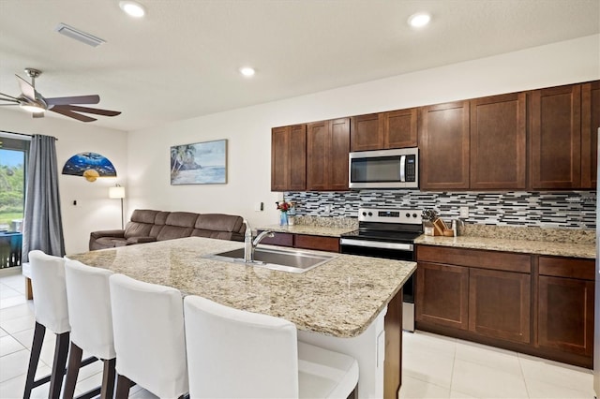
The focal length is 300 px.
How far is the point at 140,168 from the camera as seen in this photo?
605cm

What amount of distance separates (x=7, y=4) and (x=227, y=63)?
5.31ft

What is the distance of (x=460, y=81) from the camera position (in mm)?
2996

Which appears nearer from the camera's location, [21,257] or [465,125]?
[465,125]

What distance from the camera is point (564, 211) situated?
2561 millimetres

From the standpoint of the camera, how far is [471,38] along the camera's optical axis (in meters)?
2.52

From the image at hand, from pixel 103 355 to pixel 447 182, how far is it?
2828 mm

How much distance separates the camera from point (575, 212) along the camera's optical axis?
8.27 ft

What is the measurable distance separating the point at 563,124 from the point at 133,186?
22.2ft

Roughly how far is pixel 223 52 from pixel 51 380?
275 cm

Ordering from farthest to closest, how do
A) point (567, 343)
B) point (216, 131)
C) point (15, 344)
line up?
point (216, 131) > point (15, 344) > point (567, 343)

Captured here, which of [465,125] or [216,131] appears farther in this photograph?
[216,131]

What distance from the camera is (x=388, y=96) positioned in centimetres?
338

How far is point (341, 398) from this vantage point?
41.8 inches

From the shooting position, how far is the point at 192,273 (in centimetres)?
156

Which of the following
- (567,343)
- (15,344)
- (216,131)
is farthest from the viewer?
(216,131)

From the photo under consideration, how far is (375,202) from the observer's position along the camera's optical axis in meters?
3.45

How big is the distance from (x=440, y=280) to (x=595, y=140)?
5.14ft

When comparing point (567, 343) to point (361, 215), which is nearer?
point (567, 343)

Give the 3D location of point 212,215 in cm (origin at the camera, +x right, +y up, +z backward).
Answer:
(-138, -26, -466)

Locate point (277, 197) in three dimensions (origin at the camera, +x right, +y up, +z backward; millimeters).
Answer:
(-312, 33, -4199)

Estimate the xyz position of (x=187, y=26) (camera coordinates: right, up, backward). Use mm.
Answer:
(-891, 1376, -2357)

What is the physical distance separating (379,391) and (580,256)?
1.84m
